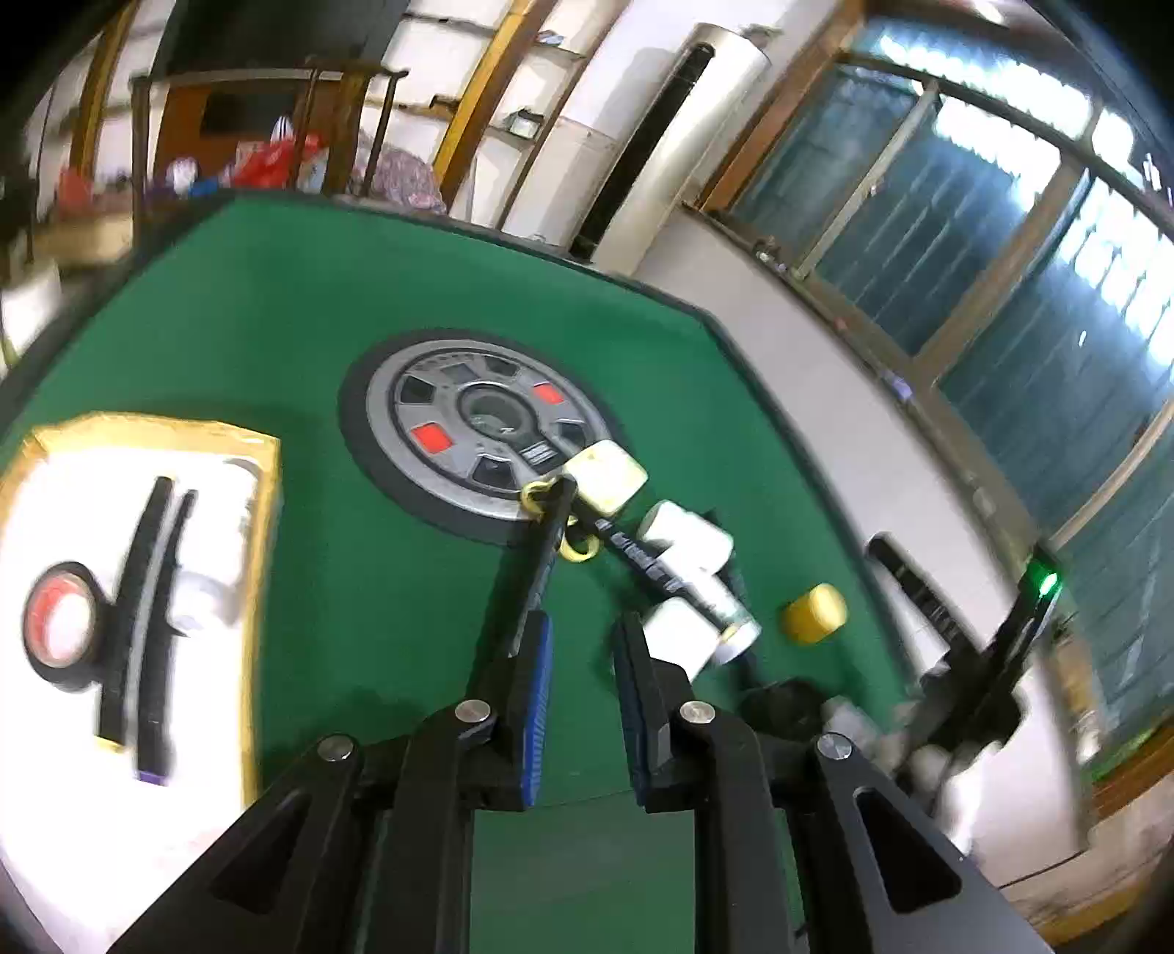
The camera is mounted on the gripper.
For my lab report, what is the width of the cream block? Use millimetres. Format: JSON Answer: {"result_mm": 47}
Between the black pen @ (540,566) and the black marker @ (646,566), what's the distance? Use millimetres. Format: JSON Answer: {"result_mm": 65}
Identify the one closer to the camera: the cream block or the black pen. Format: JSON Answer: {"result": "black pen"}
